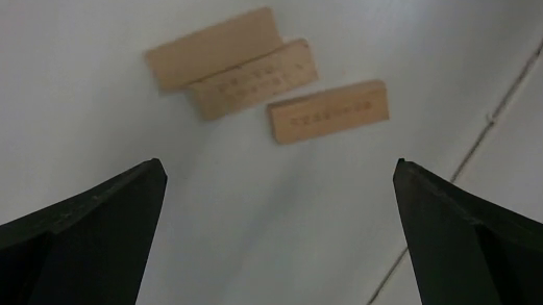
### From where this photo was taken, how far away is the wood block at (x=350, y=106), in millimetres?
254

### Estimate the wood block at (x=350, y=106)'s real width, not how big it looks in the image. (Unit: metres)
0.026

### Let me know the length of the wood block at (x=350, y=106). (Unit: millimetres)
73

